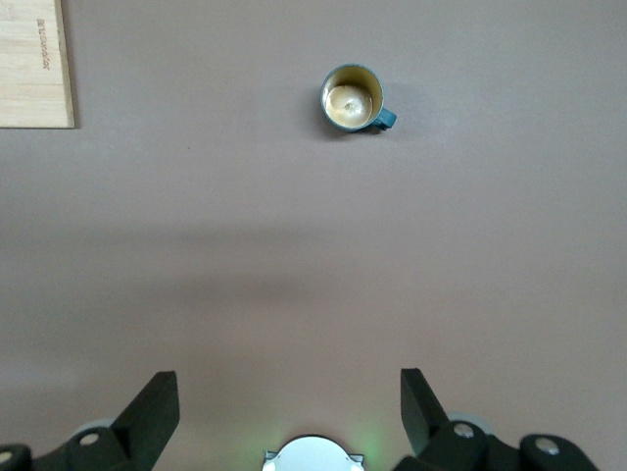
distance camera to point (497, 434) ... 68 centimetres
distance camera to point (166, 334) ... 67 centimetres
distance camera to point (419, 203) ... 60 centimetres
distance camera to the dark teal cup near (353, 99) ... 58 centimetres
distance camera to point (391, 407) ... 68 centimetres
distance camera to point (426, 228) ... 61 centimetres
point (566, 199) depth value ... 59 centimetres
